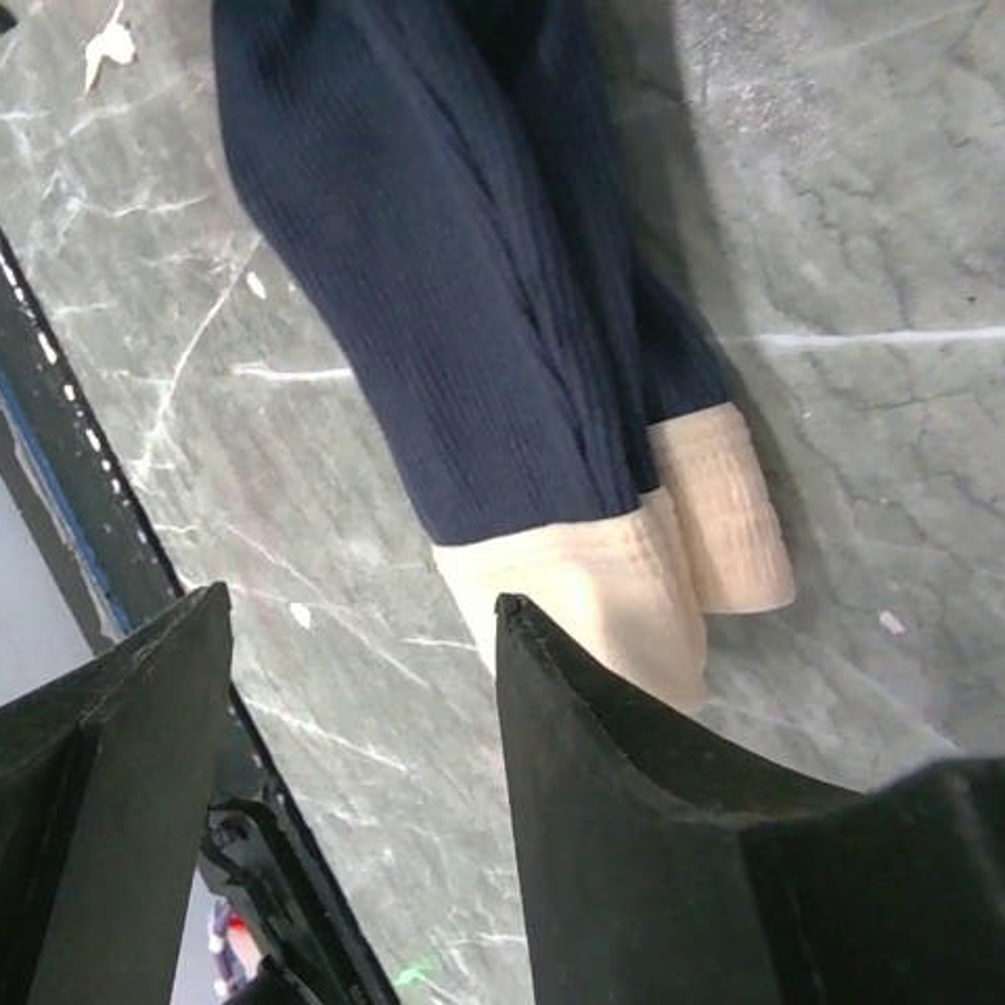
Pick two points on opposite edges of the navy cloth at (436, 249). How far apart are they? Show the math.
Physical size ≈ 5.9 cm
Endpoints: (311, 298), (620, 180)
Apparent size = √((620 - 311)² + (298 - 180)²) = 331 px
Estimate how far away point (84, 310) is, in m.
0.327
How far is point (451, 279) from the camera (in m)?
0.152
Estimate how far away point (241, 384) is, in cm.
26.9
